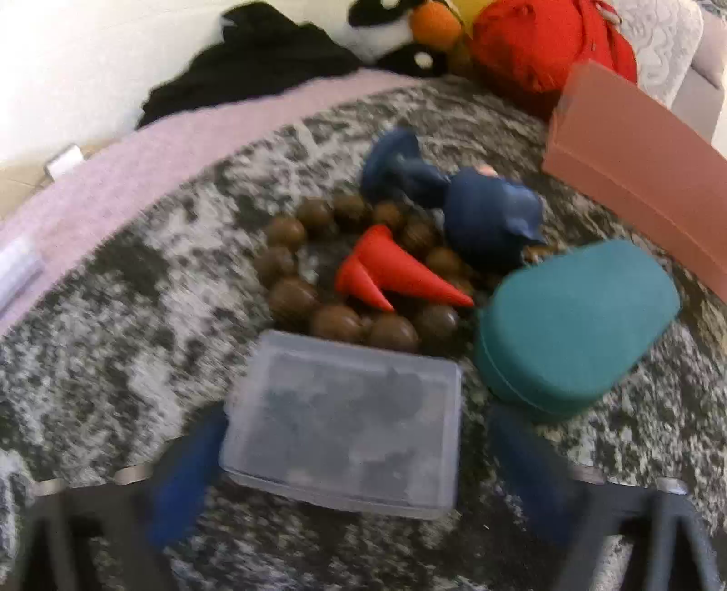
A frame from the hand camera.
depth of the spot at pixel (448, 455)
74 millimeters or so.
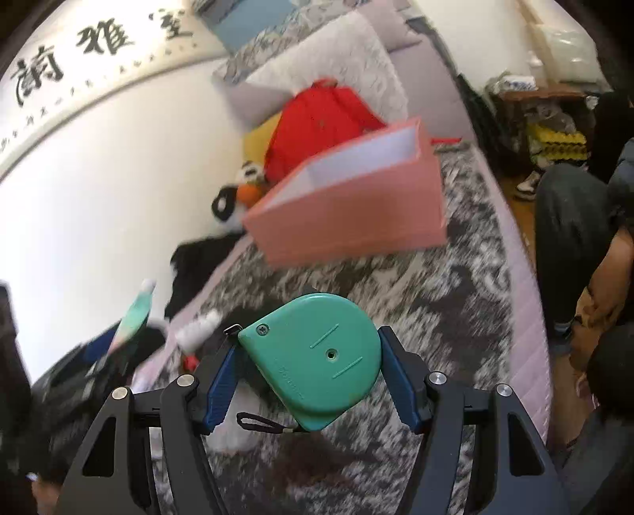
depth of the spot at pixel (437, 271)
297 millimeters or so.
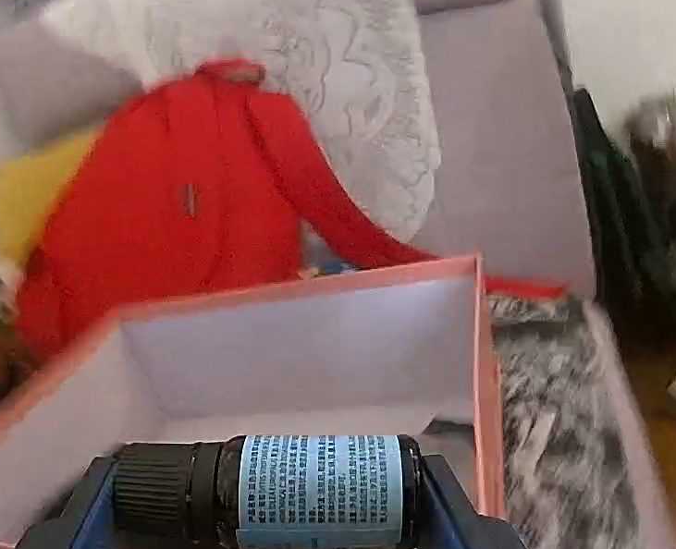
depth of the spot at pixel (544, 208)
769 millimeters or so.
